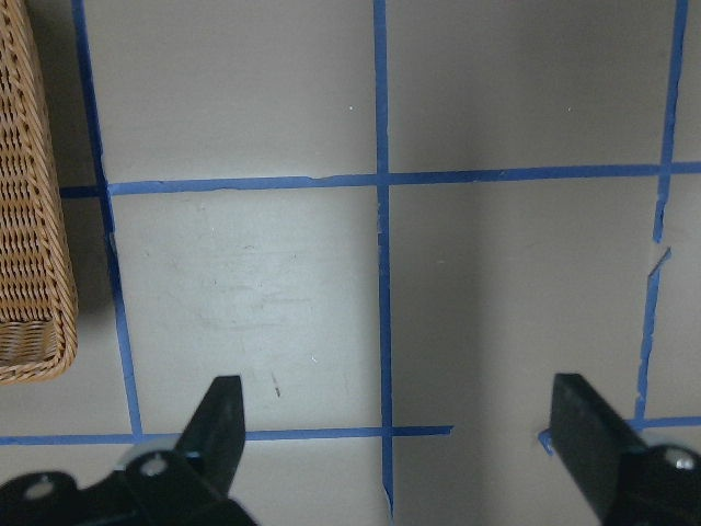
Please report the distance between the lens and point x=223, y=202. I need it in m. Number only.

0.43

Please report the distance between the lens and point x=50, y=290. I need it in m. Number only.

0.38

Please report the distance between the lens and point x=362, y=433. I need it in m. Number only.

0.48

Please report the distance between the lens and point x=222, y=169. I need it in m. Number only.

0.43

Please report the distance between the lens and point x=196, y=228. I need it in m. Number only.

0.44

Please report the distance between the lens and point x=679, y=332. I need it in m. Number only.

0.46

